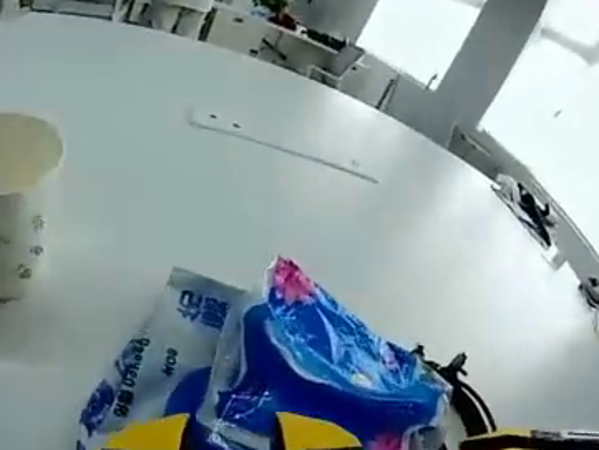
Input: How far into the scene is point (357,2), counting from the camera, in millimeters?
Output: 4245 mm
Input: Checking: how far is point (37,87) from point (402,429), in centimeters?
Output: 49 cm
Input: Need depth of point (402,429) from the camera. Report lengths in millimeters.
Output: 166 mm
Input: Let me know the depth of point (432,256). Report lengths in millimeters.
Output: 432 mm
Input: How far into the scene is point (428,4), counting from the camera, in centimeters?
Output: 321 cm
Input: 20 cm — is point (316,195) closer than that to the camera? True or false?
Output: false
